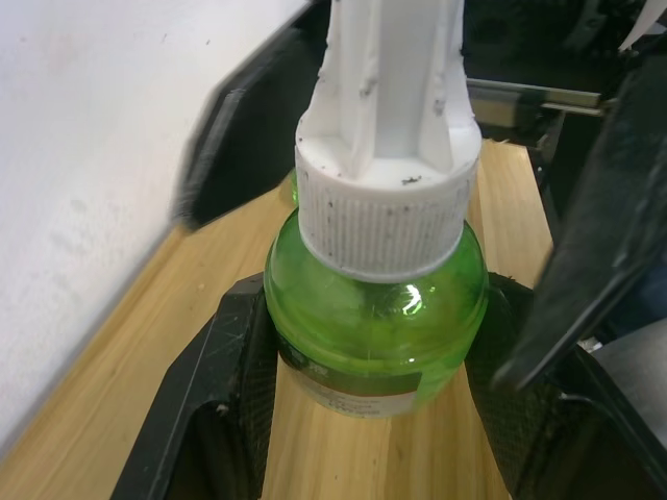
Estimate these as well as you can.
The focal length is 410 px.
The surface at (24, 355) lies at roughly 210 millimeters from the camera.
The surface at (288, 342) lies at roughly 72 millimeters from the camera.
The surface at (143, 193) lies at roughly 285 millimeters from the camera.
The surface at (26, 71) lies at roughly 185 millimeters from the camera.
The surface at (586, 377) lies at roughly 60 millimeters from the camera.
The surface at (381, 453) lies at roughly 209 millimeters from the camera.
